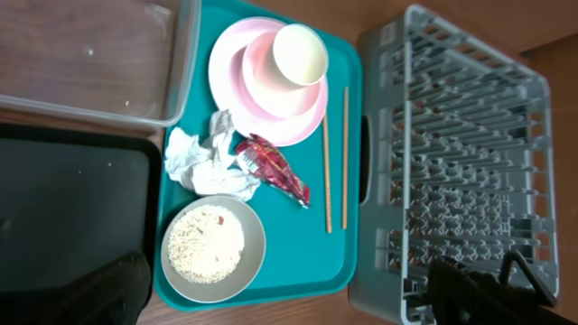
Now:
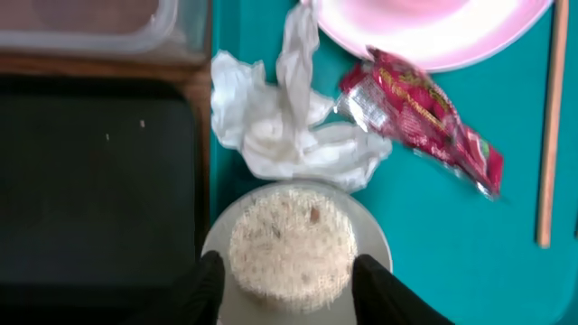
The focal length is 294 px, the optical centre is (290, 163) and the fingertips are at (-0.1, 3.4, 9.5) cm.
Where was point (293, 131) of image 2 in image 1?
[218, 170]
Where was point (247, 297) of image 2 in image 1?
[180, 275]
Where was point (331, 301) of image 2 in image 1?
[230, 273]
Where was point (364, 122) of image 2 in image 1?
[246, 169]
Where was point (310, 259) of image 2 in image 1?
[219, 247]
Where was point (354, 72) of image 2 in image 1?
[242, 144]
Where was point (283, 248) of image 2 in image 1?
[204, 241]
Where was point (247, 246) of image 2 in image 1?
[180, 242]
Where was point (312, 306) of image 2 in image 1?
[218, 277]
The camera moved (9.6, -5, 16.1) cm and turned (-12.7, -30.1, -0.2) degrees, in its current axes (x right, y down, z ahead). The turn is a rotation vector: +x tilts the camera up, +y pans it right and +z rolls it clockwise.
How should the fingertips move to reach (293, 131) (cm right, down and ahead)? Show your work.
In image 1: (218, 170)
Lens distortion: small
With the camera's turn undone = (218, 170) rotated by (12.7, 30.1, 0.2) degrees = (377, 102)
Shift in x = 377 - 293 = 84 px
Pixels from centre = 377 - 290 = 87 px
Depth = (focal length × move right - pixels from centre × move ahead) / shift = (294 × 9.6 - 87 × 16.1) / 84 = (2822.4 - 1400.7) / 84 = 1421.7 / 84 = 16.9 cm
Right of the camera = (x - centre x) × depth / focal length = (293 - 290) × 16.9 / 294 = 0.2 cm
Down from the camera = (y - centre y) × depth / focal length = (131 - 163) × 16.9 / 294 = -1.8 cm
Offset = (right, down, depth) - fingertips = (0.2, -1.8, 16.9) - (-0.1, 3.4, 9.5) = (0.3, -5.2, 7.4) cm
Between the fingers? no
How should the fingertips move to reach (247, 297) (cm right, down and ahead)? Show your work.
In image 1: (180, 275)
Lens distortion: small
With the camera's turn undone = (180, 275) rotated by (12.7, 30.1, 0.2) degrees = (342, 200)
Shift in y = 200 - 297 = -97 px
Pixels from centre = 200 - 163 = 37 px
Depth = (focal length × move down - pixels from centre × move ahead) / shift = (294 × (-5) - 37 × 16.1) / (-97) = (-1470 - 595.7) / (-97) = -2065.7 / (-97) = 21.3 cm
Right of the camera = (x - centre x) × depth / focal length = (247 - 290) × 21.3 / 294 = -3.1 cm
Down from the camera = (y - centre y) × depth / focal length = (297 - 163) × 21.3 / 294 = 9.7 cm
Offset = (right, down, depth) - fingertips = (-3.1, 9.7, 21.3) - (-0.1, 3.4, 9.5) = (-3.0, 6.3, 11.8) cm
Between the fingers? no
